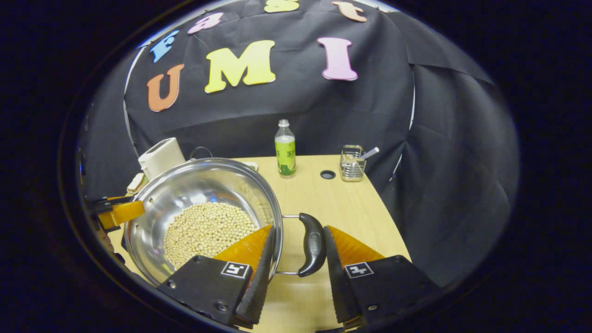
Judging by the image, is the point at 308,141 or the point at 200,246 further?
the point at 308,141

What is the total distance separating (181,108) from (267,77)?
0.49 meters

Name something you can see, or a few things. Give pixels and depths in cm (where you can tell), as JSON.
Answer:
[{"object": "pot", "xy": [194, 185], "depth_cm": 24.8}, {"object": "wire holder", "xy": [352, 163]}, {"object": "green bottle", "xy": [285, 150], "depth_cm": 44.6}]

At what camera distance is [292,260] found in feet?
0.85

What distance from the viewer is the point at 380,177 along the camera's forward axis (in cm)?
87.0

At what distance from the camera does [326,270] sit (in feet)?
0.76

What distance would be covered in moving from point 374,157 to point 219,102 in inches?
35.72

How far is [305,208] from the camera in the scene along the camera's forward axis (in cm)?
39.1

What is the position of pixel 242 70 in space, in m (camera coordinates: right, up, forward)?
(-0.265, 0.545, 0.522)

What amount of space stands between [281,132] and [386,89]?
627mm

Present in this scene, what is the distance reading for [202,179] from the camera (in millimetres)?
249

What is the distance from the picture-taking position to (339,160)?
607 millimetres

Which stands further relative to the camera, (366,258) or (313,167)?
(313,167)

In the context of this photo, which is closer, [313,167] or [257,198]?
[257,198]

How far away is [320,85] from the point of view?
57.3cm

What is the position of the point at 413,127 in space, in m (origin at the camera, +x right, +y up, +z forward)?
(0.641, 0.267, 0.594)

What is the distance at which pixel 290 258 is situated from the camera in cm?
26.3

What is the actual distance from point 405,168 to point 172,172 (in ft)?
3.40
